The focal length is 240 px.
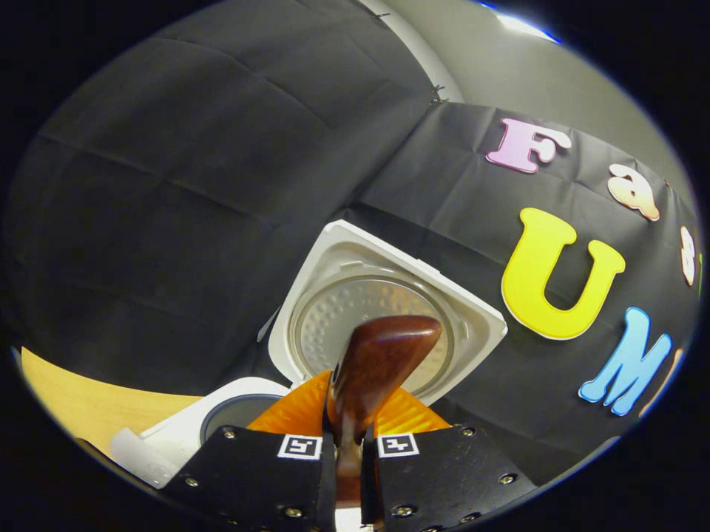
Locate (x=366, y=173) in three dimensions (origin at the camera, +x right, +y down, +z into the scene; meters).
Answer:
(0.042, -0.369, 0.778)

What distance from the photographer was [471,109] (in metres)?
0.749

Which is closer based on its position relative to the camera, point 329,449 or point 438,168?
point 329,449

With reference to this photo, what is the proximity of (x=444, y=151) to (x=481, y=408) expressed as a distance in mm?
893

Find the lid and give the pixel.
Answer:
[381, 304]

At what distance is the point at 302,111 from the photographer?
0.537 m

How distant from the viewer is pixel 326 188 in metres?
0.703

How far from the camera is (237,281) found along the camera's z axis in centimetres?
61.5

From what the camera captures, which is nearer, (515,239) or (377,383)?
(377,383)

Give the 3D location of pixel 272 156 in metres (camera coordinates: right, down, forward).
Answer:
(-0.219, -0.337, 0.552)

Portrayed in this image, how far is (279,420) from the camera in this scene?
0.250 ft

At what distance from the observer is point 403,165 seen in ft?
2.445

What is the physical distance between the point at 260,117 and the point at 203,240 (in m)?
0.400

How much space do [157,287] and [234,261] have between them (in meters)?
0.234

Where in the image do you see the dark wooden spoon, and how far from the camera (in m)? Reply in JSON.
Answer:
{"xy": [381, 355], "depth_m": 0.066}

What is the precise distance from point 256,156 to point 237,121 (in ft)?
0.423

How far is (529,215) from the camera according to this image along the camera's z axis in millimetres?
496

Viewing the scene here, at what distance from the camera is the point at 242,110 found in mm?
433

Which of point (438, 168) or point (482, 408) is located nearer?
point (482, 408)
